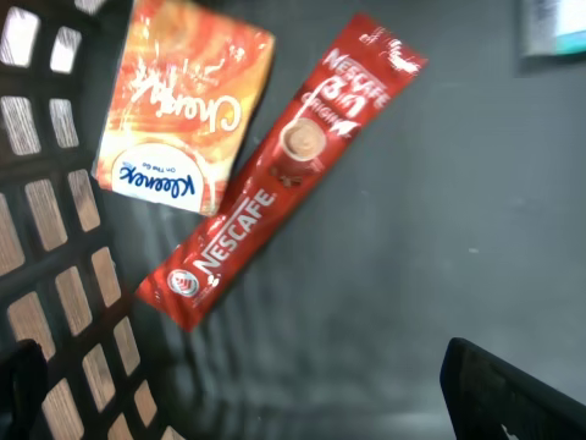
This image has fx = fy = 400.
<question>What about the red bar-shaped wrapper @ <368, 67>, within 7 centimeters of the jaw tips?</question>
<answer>Nope</answer>
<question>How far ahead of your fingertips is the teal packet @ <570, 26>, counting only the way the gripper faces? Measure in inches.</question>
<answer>Looks like 2.8 inches.</answer>
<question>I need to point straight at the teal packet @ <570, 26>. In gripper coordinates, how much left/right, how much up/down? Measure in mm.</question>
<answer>Go 106 millimeters right and 73 millimeters up.</answer>
